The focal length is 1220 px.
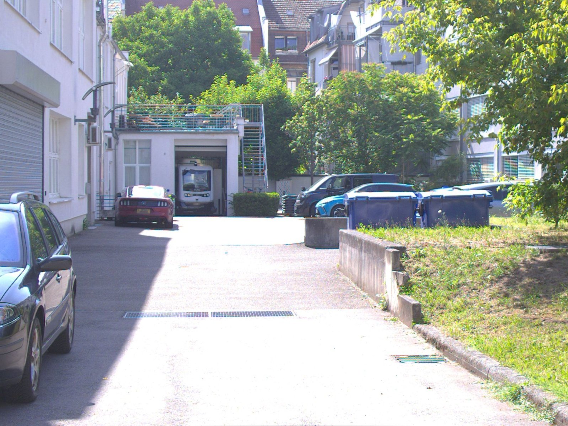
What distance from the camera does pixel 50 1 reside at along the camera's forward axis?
26201mm

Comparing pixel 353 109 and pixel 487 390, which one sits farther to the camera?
pixel 353 109

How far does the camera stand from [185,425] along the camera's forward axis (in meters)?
7.83

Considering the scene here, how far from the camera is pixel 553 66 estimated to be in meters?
14.6

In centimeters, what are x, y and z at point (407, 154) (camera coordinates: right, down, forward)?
(618, -291, 6073)

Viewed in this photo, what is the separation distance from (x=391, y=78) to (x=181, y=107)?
1691 cm

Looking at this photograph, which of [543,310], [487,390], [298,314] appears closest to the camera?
[487,390]

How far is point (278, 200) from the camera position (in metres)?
54.7

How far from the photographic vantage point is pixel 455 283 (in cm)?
1408

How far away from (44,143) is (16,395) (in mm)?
17525

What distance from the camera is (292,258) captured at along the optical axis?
78.8 feet

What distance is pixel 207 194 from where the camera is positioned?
58.2m

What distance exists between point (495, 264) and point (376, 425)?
687 centimetres

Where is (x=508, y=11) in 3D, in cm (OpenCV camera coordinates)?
(304, -270, 1642)

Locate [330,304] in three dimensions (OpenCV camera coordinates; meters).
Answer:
(0.61, 1.19, 16.00)

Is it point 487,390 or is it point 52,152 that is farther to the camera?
point 52,152

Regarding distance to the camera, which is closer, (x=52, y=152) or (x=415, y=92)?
(x=52, y=152)

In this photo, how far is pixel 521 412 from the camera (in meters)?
8.53

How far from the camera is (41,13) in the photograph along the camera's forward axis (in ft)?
85.5

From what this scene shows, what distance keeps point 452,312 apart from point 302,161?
54.7 meters

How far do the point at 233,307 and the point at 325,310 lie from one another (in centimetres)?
118

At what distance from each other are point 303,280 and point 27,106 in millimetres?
7198

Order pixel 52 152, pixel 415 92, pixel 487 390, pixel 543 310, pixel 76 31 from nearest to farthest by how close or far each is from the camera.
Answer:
pixel 487 390 → pixel 543 310 → pixel 52 152 → pixel 76 31 → pixel 415 92
